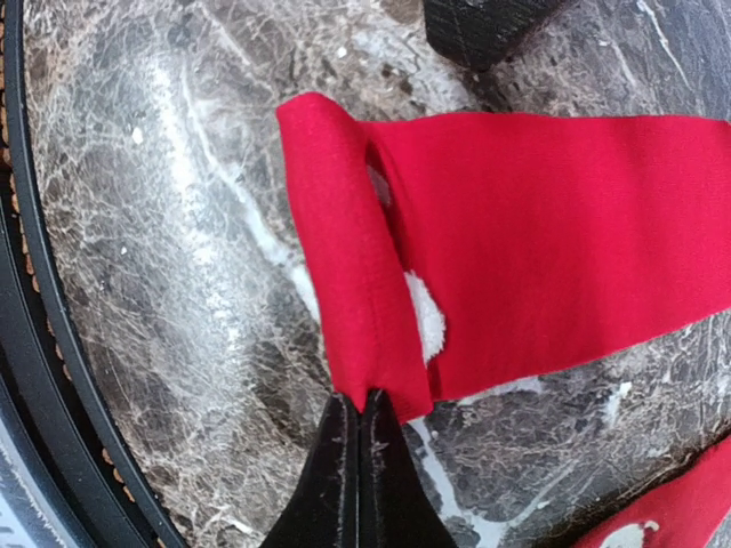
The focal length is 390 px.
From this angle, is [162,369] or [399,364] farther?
[162,369]

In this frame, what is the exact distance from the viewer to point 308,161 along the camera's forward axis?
0.072 meters

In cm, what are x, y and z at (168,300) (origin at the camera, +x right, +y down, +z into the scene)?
(-5.4, 0.7, 10.5)

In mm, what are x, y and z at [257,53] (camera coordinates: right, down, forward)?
(-28, -63, 97)

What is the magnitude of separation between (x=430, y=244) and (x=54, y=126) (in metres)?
0.124

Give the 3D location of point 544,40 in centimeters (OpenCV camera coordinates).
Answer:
(6.2, -7.6, 10.1)

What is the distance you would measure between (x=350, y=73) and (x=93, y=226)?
0.290 feet

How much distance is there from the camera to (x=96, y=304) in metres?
0.103

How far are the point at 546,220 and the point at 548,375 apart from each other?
0.165 feet

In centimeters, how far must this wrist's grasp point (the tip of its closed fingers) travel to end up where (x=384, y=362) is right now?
1.3

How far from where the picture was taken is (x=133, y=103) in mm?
97

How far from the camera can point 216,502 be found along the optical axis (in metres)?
0.114

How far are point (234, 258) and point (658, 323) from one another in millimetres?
147

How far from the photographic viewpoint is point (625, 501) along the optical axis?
5.01 inches

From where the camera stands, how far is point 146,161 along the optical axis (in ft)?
0.326

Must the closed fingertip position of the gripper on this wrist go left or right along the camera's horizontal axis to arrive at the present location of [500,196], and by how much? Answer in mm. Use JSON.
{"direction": "right", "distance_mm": 40}

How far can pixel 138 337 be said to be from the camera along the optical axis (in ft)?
0.345

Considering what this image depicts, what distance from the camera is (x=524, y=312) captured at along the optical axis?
10.8 cm

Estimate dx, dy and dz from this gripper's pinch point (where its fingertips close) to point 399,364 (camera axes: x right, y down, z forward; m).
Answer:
(0.009, -0.010, 0.004)

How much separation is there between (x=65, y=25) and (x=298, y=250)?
117mm

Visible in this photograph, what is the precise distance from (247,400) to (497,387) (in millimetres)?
77

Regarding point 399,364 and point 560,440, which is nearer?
point 399,364

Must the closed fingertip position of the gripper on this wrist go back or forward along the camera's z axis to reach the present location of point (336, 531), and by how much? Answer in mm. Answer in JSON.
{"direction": "back", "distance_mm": 33}

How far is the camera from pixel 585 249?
108 millimetres
